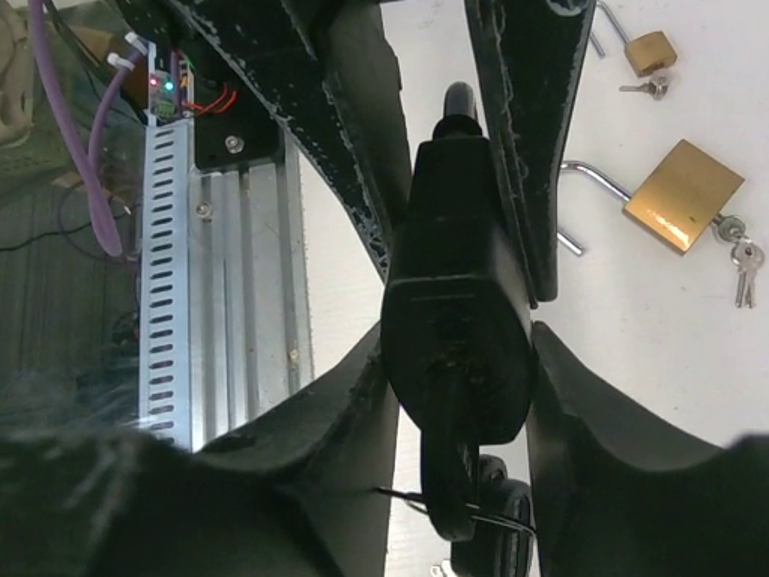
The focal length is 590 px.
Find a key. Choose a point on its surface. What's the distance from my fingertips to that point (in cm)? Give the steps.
Where the fingertips would meet: pixel (463, 333), depth ≈ 14.9 cm
Key: pixel (745, 253), depth ≈ 38.5 cm
Ahead = object depth − fingertip depth = 38.5 − 14.9 = 23.6 cm
Right of the fingertips ≈ 18.4 cm
Down from the fingertips ≈ -2.5 cm
Straight-line distance = √(ahead² + right² + down²) = √(23.6² + 18.4² + (-2.5)²) = 30.0 cm
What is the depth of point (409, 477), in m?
0.370
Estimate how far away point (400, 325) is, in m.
0.107
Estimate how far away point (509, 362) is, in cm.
11.4
